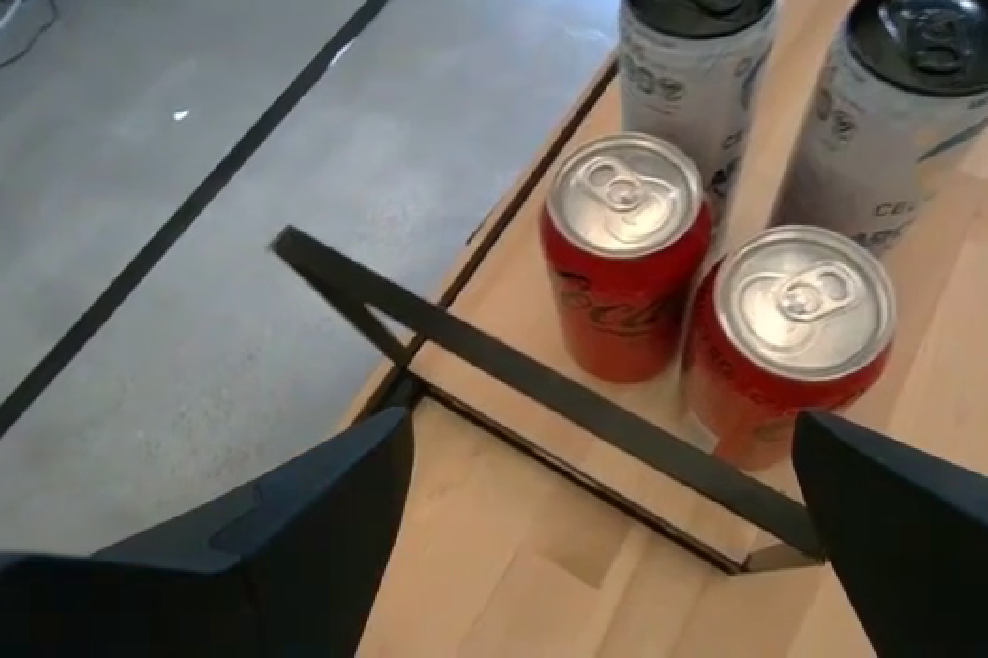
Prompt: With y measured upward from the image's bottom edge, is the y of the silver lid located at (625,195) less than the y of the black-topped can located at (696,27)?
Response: Yes.

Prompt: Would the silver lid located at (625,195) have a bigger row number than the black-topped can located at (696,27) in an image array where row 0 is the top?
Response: Yes.

